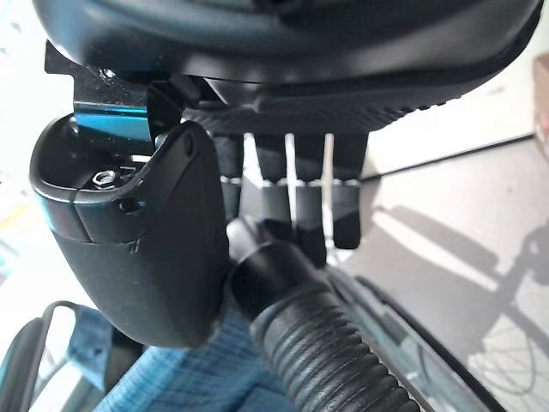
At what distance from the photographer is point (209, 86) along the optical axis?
0.226 ft

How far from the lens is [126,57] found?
4.8cm

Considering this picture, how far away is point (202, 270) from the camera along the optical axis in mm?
77

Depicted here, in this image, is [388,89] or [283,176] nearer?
[388,89]

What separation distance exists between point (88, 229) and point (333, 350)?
2.68 inches

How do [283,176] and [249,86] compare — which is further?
[283,176]

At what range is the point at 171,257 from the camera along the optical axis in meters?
0.064

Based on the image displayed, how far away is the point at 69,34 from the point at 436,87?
0.237 feet

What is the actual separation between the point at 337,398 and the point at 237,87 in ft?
0.271

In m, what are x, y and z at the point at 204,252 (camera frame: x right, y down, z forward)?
(-0.020, 0.011, 0.075)

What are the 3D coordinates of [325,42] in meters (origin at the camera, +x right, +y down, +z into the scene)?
(0.009, -0.032, 0.048)

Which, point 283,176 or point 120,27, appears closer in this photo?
point 120,27

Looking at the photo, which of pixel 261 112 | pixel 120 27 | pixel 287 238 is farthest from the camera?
pixel 287 238

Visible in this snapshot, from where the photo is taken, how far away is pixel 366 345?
79mm

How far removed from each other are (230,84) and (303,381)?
0.078 metres

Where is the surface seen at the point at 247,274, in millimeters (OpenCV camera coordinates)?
(-9, 21, 90)

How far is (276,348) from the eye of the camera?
0.076m

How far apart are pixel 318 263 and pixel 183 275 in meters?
0.076

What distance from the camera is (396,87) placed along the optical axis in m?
0.056

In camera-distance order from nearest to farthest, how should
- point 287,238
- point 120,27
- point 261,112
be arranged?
point 120,27 → point 261,112 → point 287,238

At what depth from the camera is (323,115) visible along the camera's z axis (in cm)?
7.8

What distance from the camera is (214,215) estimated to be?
2.91 inches

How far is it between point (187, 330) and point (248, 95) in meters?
0.073
